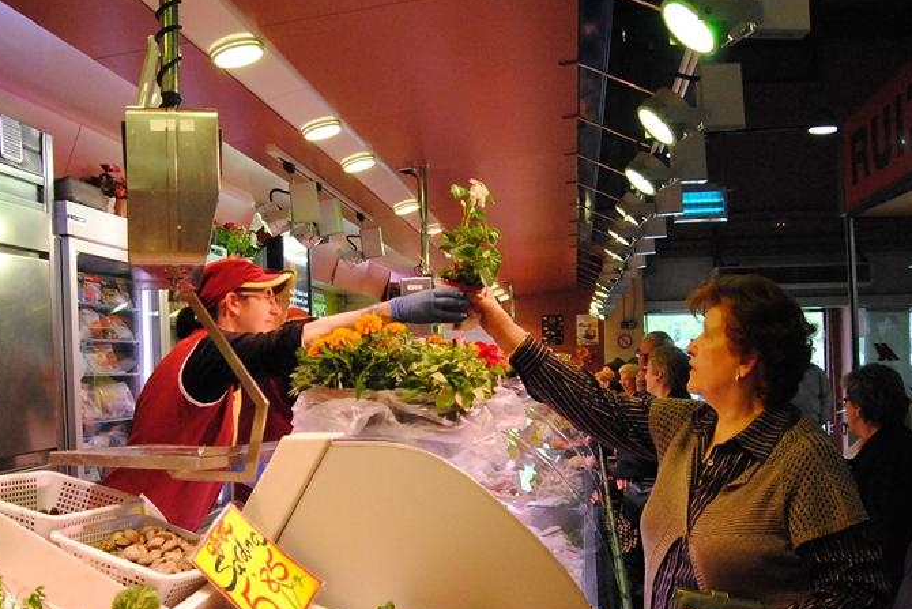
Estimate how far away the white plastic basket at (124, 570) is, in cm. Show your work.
Edge pixels: (78, 522), (203, 586)
True size ~ 31.1 cm
Size in pixels = sqrt((203 - 78)**2 + (586 - 522)**2) = 140 px
Focal length ~ 910 px
Distance = focal length * true size / size in pixels = 910 * 31.1 / 140 = 202.2 cm
